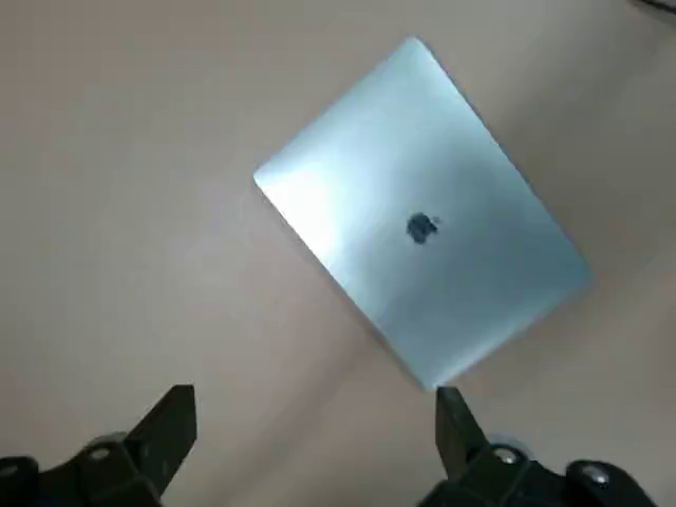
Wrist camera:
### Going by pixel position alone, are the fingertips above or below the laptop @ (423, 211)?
below

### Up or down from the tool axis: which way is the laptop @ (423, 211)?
up

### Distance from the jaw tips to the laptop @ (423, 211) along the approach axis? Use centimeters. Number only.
27.8

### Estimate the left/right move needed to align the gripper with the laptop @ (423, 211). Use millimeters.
right 89

